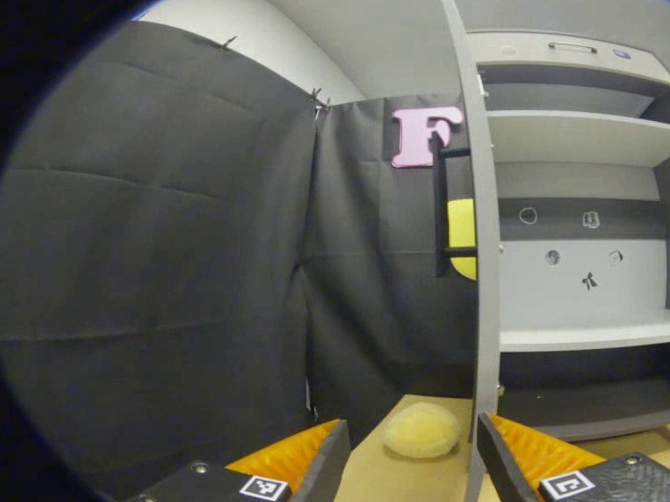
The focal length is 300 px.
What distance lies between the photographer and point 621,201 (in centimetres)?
46.5

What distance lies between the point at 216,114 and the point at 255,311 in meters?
0.786

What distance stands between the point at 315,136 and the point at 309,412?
1360 millimetres

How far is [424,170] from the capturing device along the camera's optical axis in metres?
1.004

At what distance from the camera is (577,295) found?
1.725 feet

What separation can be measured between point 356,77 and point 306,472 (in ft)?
11.137

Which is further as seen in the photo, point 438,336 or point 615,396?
point 438,336

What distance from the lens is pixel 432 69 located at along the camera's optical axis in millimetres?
2278

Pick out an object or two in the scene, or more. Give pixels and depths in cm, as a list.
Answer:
- grey cabinet (604,336): 30.8 cm

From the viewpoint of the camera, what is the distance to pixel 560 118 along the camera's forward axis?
37.5cm

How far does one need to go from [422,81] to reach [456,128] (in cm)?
218.3

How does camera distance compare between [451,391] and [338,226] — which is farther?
[338,226]

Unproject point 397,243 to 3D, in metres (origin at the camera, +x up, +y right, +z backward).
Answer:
(0.030, 0.217, -0.988)

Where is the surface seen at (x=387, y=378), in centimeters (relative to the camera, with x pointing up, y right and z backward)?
(-53.2, 17.0, -95.8)

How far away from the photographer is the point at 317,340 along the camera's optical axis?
106.5 centimetres

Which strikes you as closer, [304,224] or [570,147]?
[570,147]

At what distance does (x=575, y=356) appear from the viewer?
0.474 m

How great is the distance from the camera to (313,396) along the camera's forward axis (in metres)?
1.048
